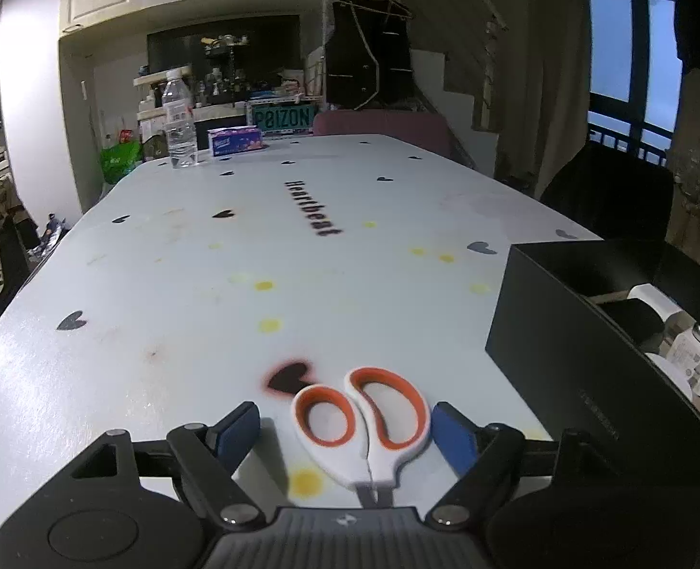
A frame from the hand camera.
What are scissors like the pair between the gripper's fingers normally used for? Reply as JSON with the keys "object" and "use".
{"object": "scissors", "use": "cutting things such as paper or tape"}
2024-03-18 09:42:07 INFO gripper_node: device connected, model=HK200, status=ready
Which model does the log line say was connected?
HK200
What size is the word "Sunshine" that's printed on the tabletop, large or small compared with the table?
The word printed on the tabletop is "Heartbeat", not "Sunshine", and it is small compared with the table.
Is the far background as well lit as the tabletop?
No, it's dimmer.
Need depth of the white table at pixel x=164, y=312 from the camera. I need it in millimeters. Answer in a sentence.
The picture puts the white table at pixel x=164, y=312 at a depth of 232 mm.
